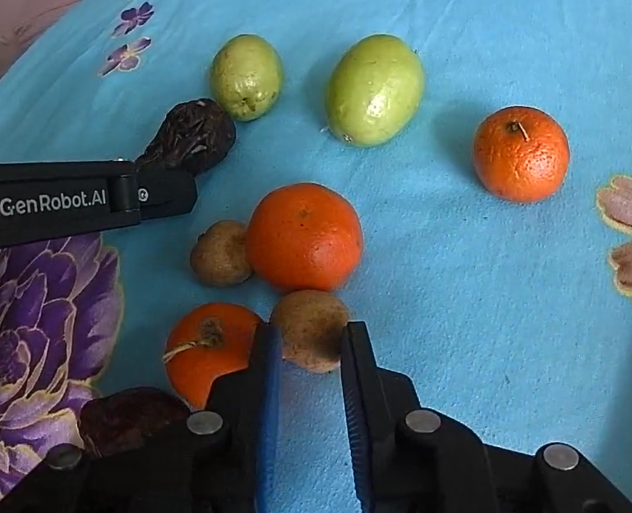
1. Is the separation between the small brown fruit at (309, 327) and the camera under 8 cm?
No.
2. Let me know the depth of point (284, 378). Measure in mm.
Maybe 142 mm.
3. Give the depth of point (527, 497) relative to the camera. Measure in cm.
Approximately 6.6 cm.
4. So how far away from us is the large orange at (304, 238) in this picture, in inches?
Roughly 5.5 in from the viewpoint.
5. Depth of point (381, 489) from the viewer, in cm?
Close to 6.9 cm.
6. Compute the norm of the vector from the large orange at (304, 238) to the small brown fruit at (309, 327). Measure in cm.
Around 2.8 cm, point to point.
